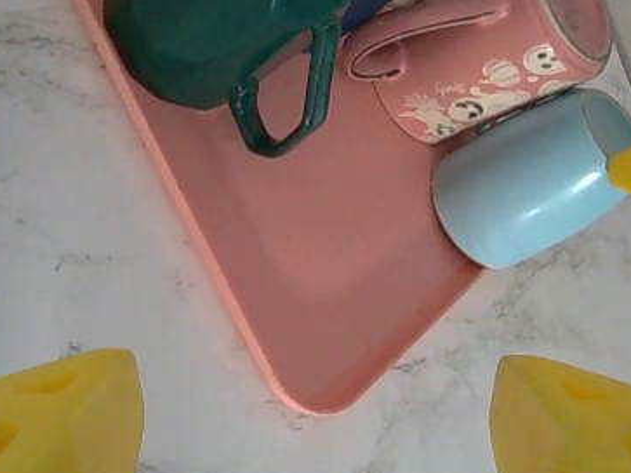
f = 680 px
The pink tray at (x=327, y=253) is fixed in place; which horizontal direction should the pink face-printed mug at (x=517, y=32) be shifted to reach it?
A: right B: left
B
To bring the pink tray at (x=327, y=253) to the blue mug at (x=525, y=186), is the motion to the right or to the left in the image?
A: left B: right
B
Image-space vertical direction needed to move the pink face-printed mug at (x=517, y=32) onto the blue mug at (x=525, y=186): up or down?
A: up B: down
B
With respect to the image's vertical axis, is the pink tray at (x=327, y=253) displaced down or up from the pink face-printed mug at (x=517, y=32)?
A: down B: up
A
